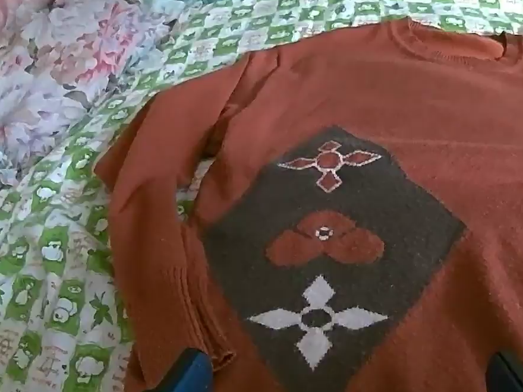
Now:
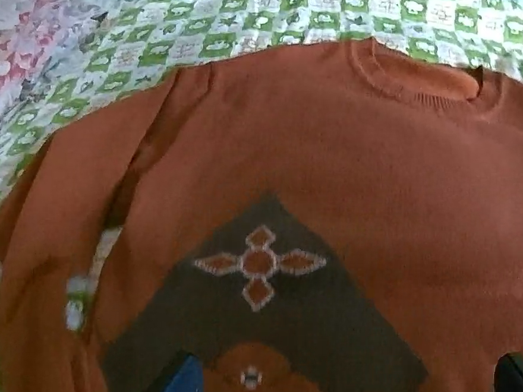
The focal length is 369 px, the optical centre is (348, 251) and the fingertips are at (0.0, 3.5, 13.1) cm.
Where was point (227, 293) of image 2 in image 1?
[305, 182]
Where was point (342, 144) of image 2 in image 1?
[391, 92]
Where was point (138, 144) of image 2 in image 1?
[225, 102]
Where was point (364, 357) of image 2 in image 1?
[414, 217]
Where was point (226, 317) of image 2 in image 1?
[304, 197]
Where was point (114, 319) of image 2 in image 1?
[213, 208]
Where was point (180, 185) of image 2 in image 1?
[263, 122]
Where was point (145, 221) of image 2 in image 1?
[236, 145]
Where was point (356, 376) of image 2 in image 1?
[407, 229]
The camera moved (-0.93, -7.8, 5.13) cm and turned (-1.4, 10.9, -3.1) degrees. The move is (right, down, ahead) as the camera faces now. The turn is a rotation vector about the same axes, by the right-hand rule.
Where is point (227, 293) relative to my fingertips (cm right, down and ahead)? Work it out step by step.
Match in image 1: (305, 182)
Lens distortion: small
Without the rotation = (305, 182) rotated by (1.4, -10.9, 3.1) degrees = (235, 165)
Disparity in y = 165 - 293 = -128 px
Pixels from centre = 165 - 251 = -86 px
Depth = (focal length * move down - pixels from centre * move ahead) / disparity = (369 * (-7.8) - (-86) * 5.13) / (-128) = (-2878.2 - (-441.18)) / (-128) = -2437.02 / (-128) = 19.0 cm
Right of the camera ~ -6.6 cm
Down from the camera ~ 2.3 cm
From the fingertips = (right, down, depth) - fingertips = (-6.6, 2.3, 19.0) - (0.0, 3.5, 13.1) = (-6.6, -1.2, 5.9) cm
Is that point where the fingertips would close? no
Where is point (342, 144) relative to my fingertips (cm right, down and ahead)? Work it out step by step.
Match in image 1: (391, 92)
Lens distortion: too large to triangulate
Depth ~ 27.1 cm
Right of the camera ~ -0.5 cm
Down from the camera ~ -8.2 cm
From the fingertips = (right, down, depth) - fingertips = (-0.5, -8.2, 27.1) - (0.0, 3.5, 13.1) = (-0.5, -11.7, 14.0) cm
Is that point where the fingertips would close? no
